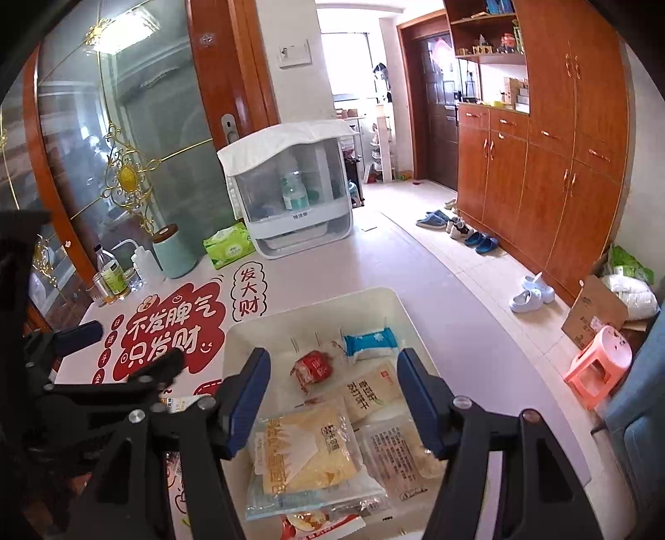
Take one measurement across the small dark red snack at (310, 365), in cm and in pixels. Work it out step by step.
Real size: about 4.0 cm
Edges: (303, 356), (321, 380)
Size in the image = sqrt((321 - 303)^2 + (380 - 356)^2) = 30 px
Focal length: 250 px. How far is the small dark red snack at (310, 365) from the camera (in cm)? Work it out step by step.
Distance = focal length * real size / size in the image = 250 * 4.0 / 30 = 33.3 cm
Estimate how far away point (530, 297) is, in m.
1.12
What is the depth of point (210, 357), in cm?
39.4
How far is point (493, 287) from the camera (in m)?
1.34
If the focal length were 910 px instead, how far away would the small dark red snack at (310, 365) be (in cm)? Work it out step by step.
Distance = focal length * real size / size in the image = 910 * 4.0 / 30 = 121.3 cm
